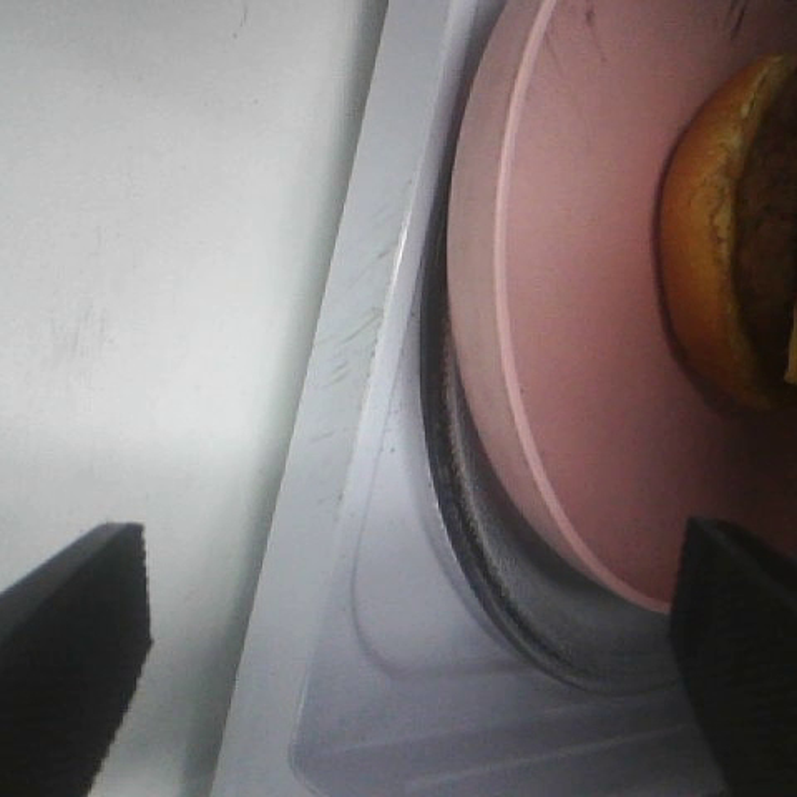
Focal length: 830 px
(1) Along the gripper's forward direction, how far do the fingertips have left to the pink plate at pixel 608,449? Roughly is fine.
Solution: 11 centimeters
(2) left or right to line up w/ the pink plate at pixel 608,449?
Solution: right
